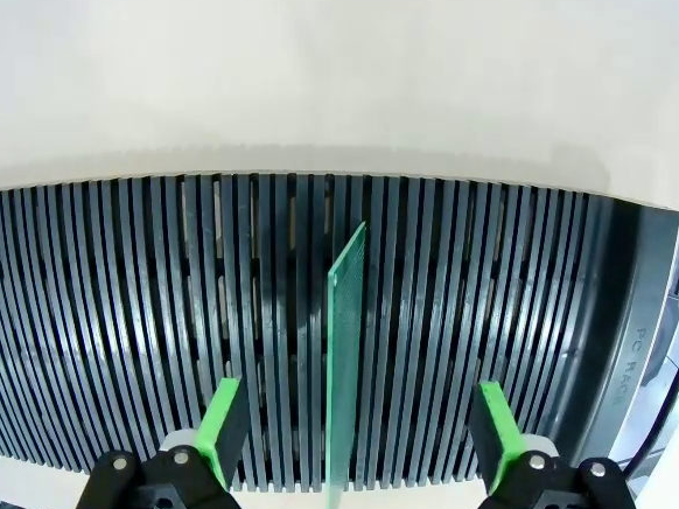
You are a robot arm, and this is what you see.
Q1. Need depth of the surface at 83,113 from the camera. I need it in millimeters. Write numbers in words.
A1. one hundred seventy-four millimetres

Q2. Need depth of the surface at 51,187 from the camera. I need it in millimeters. Write numbers in words.
A2. one hundred sixty-three millimetres

Q3. Need depth of the surface at 665,136 from the camera. I need it in millimeters. Write numbers in words.
A3. one hundred ninety-nine millimetres

